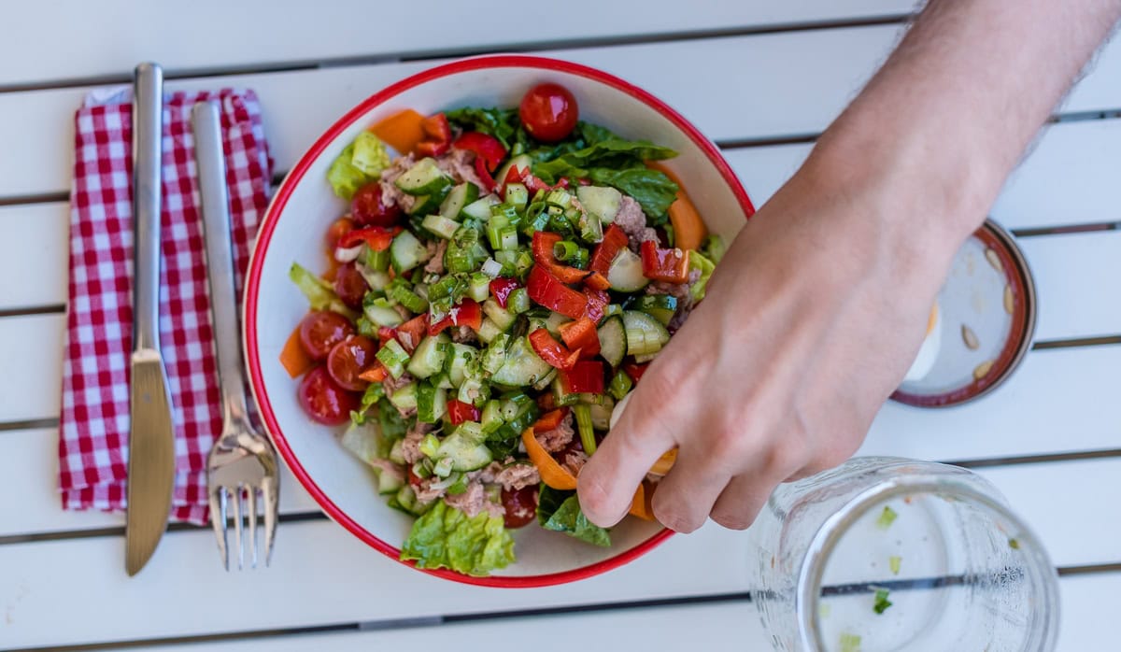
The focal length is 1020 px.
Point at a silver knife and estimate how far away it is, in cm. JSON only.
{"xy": [147, 336], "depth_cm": 45.2}
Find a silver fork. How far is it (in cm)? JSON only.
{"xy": [237, 438], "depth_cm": 45.1}
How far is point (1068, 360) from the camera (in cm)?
48.1
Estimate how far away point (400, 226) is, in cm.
44.5
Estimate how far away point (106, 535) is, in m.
0.47
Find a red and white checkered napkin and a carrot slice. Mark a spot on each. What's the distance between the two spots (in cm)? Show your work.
Red and white checkered napkin: at (176, 298), depth ~ 46.1 cm
Carrot slice: at (683, 214), depth ~ 44.0 cm
Gap across the image ~ 22.8 cm
Depth gap = 46.1 - 44.0 = 2.1 cm
Total distance = sqrt(gap across the image**2 + depth gap**2) = sqrt(22.8**2 + 2.1**2) = 22.9 cm
